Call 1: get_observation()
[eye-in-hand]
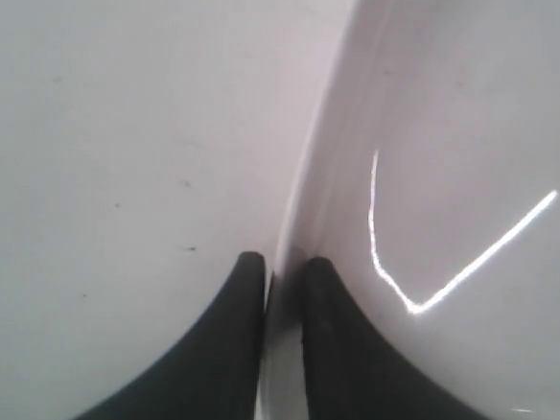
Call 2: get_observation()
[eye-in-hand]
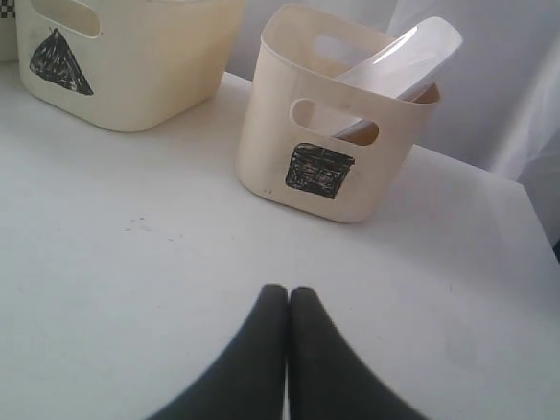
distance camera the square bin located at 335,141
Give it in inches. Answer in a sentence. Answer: Looking through the camera, the square bin located at 335,141 is about 16.5 inches away.
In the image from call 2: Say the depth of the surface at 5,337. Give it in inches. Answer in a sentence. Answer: The camera is separated from the surface at 5,337 by 11.5 inches.
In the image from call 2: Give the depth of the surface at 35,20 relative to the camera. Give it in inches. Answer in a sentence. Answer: Along the camera's viewing axis, the surface at 35,20 is 16.7 inches out.
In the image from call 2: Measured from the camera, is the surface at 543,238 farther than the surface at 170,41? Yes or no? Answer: yes
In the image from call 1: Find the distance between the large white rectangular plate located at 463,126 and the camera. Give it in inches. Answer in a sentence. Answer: The large white rectangular plate located at 463,126 is at a depth of 5.1 inches.
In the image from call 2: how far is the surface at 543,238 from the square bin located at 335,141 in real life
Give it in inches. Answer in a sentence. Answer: The 3D distance between the square bin located at 335,141 and the surface at 543,238 comes to 13.3 inches.
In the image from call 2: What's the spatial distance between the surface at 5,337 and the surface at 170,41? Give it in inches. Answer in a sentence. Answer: A string stretched from the surface at 5,337 to the surface at 170,41 would measure 11.3 inches.
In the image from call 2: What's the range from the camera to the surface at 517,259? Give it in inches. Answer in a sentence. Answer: The z-distance from the camera to the surface at 517,259 is 20.9 inches.
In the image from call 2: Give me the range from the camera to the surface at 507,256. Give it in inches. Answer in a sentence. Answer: Measured from the camera, the surface at 507,256 is 20.9 inches away.
